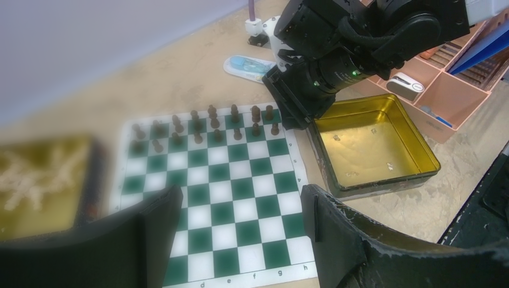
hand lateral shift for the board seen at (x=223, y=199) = 51mm left
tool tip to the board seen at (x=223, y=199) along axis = 142mm
